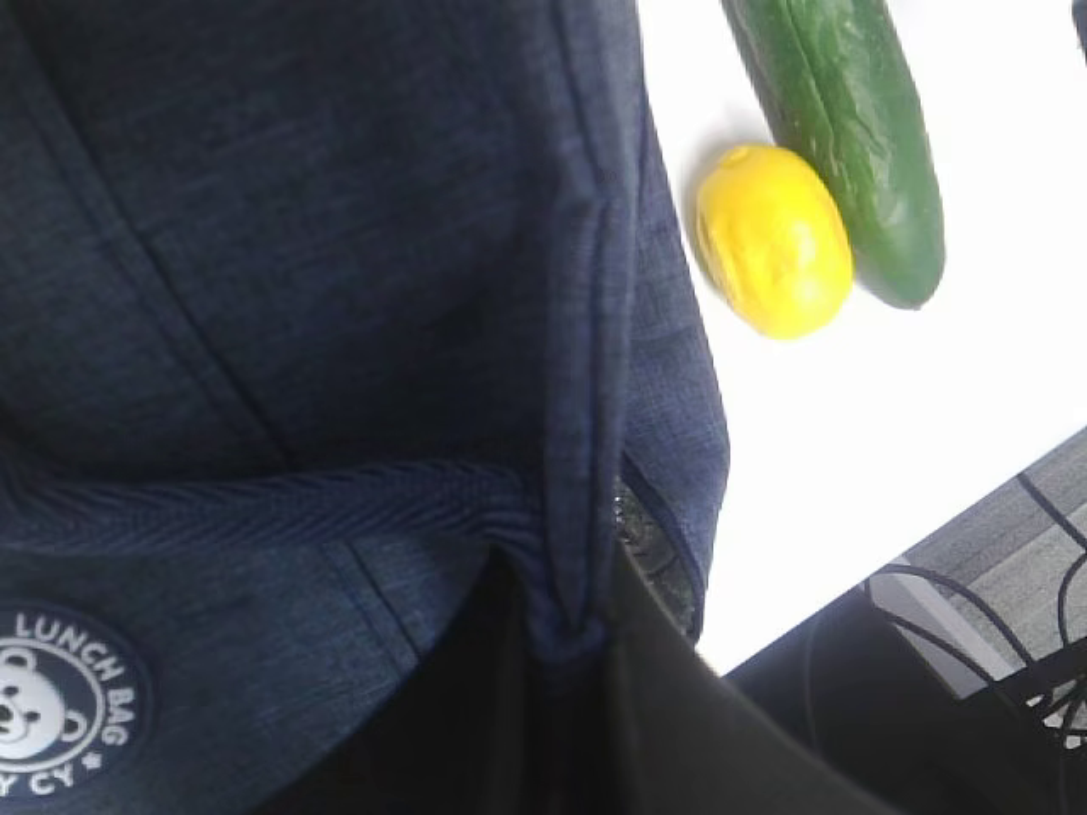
(1) After mirroring the image top-to-bottom, is the lemon on the left or right side?
Solution: right
(2) Scanning the photo from its left edge to its right, does the centre come after or before the lemon?
Solution: before
